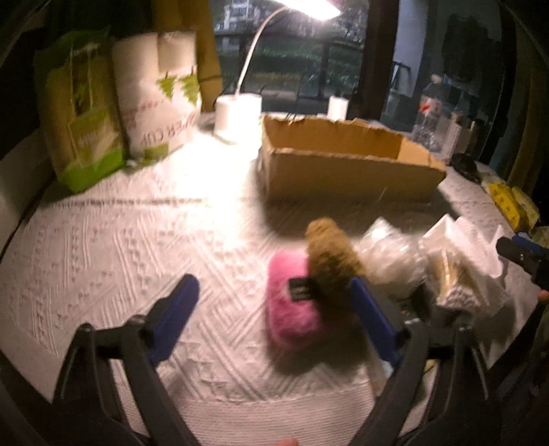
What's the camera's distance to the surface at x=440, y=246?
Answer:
I'd estimate 6.4 inches.
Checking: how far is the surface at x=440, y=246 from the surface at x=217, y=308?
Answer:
They're about 8.6 inches apart.
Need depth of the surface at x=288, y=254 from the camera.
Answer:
It's roughly 6.0 inches from the lens.
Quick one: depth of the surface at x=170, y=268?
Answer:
Looks like 6.5 inches.
